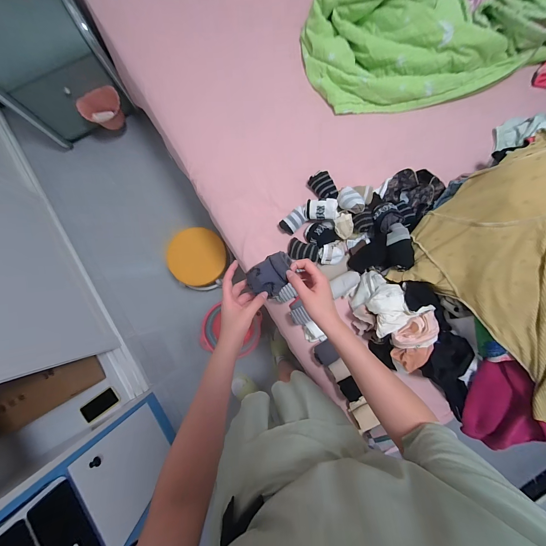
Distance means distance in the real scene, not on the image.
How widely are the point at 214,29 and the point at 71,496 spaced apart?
1.418 metres

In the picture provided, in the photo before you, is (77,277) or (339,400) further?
(77,277)

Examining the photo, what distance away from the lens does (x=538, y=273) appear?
52.1cm

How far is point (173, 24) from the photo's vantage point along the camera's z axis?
2.861 feet

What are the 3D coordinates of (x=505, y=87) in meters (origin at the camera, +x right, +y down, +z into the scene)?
(0.746, -0.594, 0.852)

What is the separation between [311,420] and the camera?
1.760 feet

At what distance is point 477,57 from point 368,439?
113.6 centimetres

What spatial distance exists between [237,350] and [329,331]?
148 mm

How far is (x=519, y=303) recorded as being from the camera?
0.542m

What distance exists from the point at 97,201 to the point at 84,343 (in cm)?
77.9

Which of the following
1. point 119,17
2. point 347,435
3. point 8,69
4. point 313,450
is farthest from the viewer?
point 8,69

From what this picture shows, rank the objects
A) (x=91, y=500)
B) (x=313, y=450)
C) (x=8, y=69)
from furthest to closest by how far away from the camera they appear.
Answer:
(x=8, y=69)
(x=91, y=500)
(x=313, y=450)

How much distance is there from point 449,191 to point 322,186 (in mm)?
351

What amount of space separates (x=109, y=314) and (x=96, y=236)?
16.99 inches

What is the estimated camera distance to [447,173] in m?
0.844

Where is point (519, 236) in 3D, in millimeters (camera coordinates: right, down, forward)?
(504, -75, 541)

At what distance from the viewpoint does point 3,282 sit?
97.5cm

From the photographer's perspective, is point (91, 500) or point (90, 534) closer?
point (90, 534)

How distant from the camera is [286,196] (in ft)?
2.641

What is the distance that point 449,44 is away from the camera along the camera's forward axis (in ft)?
2.478

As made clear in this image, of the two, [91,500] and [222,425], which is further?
[91,500]

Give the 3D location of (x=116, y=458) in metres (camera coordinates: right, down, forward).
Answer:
(-0.529, 0.624, 0.870)

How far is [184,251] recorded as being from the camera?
115.8cm
